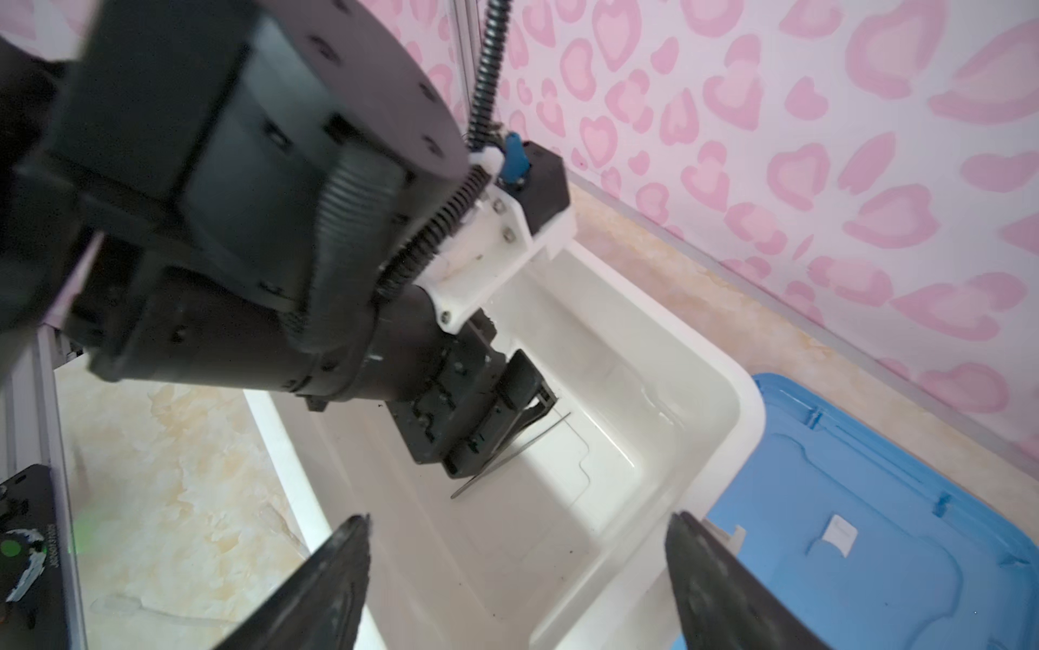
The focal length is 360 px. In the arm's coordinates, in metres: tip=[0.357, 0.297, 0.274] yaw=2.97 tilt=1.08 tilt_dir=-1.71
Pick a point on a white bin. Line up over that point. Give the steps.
White bin: pixel (528, 563)
Spot straight below the gripper: (533, 576)
Offset right in the picture ≈ -0.004 m
Offset up in the picture ≈ 0.010 m
Picture right, in the arm's axes = (cos(yaw), sin(yaw)) = (cos(2.97), sin(2.97)) = (-0.985, 0.171)
Picture up, in the arm's axes = (-sin(yaw), cos(yaw)) = (-0.171, -0.985)
Move = offset right · picture right + offset up · picture up = -0.004 · (-0.985, 0.171) + 0.010 · (-0.171, -0.985) = (0.002, -0.011) m
New position = tip + move = (0.357, 0.297) + (0.002, -0.011) = (0.359, 0.286) m
Distance to move = √(0.002² + (-0.011)²) = 0.011 m
Lined up already (within 0.02 m)? 0.011 < 0.02, so yes
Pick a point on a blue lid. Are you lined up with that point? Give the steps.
Blue lid: pixel (936, 578)
Spot straight below the gripper: (533, 576)
Offset right in the picture ≈ 0.324 m
Offset up in the picture ≈ -0.006 m
Picture right, in the arm's axes = (cos(yaw), sin(yaw)) = (cos(2.97), sin(2.97)) = (-0.985, 0.171)
Picture up, in the arm's axes = (-sin(yaw), cos(yaw)) = (-0.171, -0.985)
Move = offset right · picture right + offset up · picture up = 0.324 · (-0.985, 0.171) + (-0.006) · (-0.171, -0.985) = (-0.318, 0.061) m
New position = tip + move = (0.357, 0.297) + (-0.318, 0.061) = (0.039, 0.358) m
Distance to move = √((-0.318)² + 0.061²) = 0.324 m
Lined up (within 0.02 m)? 0.324 ≥ 0.02, so no
